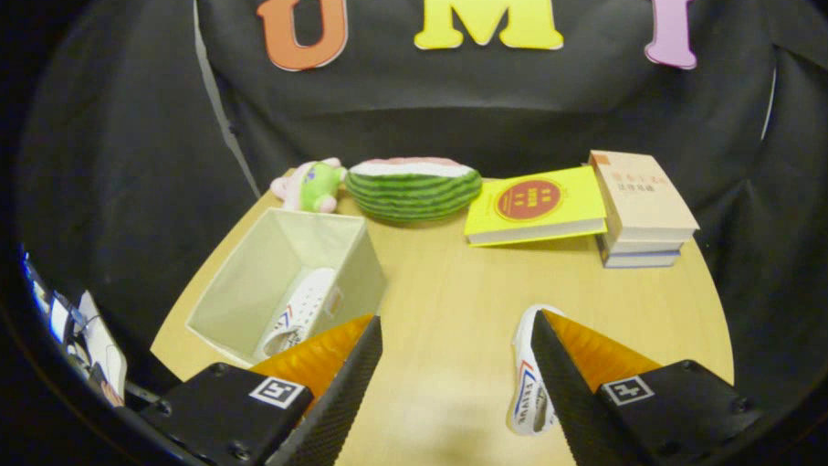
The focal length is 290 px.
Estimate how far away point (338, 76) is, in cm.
68.2
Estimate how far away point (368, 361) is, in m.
0.112
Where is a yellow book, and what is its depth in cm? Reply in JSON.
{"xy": [538, 206], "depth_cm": 54.4}
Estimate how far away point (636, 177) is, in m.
0.513
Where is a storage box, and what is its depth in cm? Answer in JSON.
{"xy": [246, 270], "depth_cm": 37.4}
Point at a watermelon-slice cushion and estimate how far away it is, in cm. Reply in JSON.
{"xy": [413, 188], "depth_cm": 54.9}
